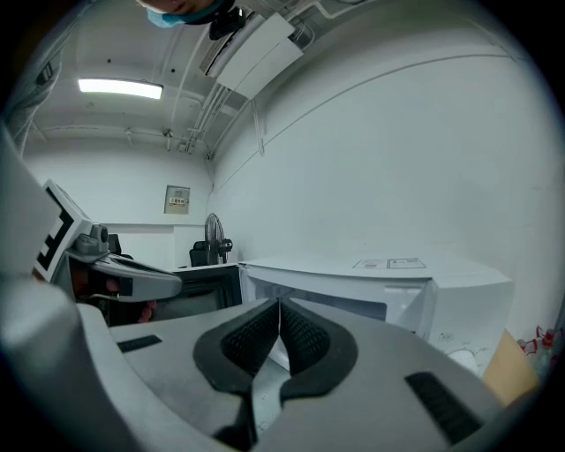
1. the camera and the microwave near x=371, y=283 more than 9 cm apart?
Yes
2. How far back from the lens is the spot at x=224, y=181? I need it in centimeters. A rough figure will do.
208 cm
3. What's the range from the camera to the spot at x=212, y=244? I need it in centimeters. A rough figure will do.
139 cm
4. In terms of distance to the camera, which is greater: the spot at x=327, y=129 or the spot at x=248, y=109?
The spot at x=248, y=109
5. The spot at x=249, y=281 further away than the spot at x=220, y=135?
No
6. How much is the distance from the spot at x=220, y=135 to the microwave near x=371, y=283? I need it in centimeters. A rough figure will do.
303 cm
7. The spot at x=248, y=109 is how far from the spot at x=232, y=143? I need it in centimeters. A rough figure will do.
60 cm
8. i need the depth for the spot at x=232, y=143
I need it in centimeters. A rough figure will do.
194 cm
